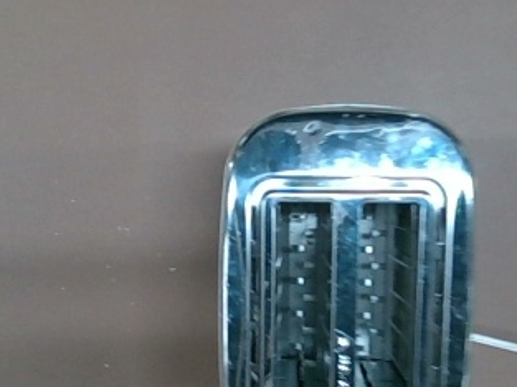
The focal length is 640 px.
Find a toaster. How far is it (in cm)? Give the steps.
Position in the image: (350, 305)
Edges: (221, 303), (469, 308)
Size in the image = √((469 − 221)² + (308 − 303)²) = 248 px
Actual size ≈ 15.3 cm
Distance = focal length × actual size ÷ size in the image = 640 × 15.3 ÷ 248 = 39.5 cm
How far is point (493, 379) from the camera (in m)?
0.57
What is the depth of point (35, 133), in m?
0.57
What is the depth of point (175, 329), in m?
0.59
